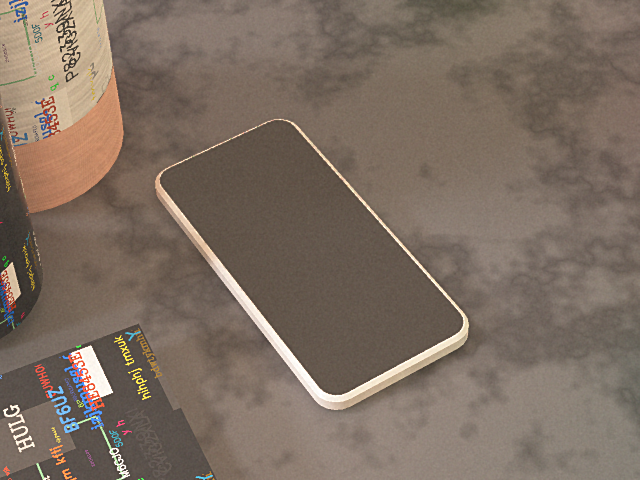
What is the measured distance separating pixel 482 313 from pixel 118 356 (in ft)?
0.470

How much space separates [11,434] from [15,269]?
0.217 feet

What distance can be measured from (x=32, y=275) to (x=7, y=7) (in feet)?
0.343

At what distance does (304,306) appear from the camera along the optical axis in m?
0.630

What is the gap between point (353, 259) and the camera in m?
0.645

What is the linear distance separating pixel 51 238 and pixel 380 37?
0.182m

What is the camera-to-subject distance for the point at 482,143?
0.696 meters

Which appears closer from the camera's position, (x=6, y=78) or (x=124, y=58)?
(x=6, y=78)

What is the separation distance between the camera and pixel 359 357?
2.013ft

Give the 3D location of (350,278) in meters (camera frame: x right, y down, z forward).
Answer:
(0.012, 0.015, 0.639)

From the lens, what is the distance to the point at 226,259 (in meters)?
0.647

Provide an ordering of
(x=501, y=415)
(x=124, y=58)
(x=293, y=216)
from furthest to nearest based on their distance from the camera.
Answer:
(x=124, y=58) > (x=293, y=216) > (x=501, y=415)

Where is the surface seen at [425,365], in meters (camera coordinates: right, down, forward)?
(0.040, 0.048, 0.618)

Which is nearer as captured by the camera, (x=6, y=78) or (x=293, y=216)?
(x=6, y=78)

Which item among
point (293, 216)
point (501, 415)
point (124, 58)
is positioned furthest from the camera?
point (124, 58)

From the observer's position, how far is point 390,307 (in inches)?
24.75

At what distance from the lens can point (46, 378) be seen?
597 millimetres

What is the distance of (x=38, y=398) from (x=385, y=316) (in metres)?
0.135

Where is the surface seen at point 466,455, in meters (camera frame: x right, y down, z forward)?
(0.054, 0.079, 0.593)

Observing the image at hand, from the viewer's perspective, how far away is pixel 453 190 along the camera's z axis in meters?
0.679

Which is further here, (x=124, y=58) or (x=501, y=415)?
(x=124, y=58)

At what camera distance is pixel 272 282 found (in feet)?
2.094

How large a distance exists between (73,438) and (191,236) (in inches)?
4.46
